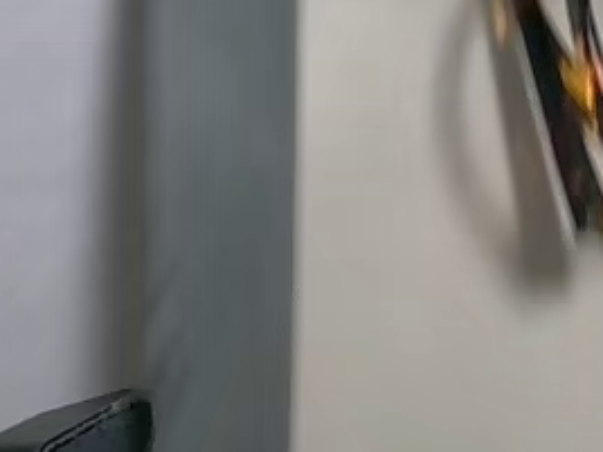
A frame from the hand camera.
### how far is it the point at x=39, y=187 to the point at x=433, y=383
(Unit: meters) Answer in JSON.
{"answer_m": 0.069}

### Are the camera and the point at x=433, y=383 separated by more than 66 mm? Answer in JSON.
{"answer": true}

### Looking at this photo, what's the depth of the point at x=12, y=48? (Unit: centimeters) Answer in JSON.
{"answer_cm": 15.8}

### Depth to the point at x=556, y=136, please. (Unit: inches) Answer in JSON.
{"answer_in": 5.2}

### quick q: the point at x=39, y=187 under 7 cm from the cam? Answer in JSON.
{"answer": false}

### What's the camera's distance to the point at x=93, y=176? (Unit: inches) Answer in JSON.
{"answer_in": 5.6}

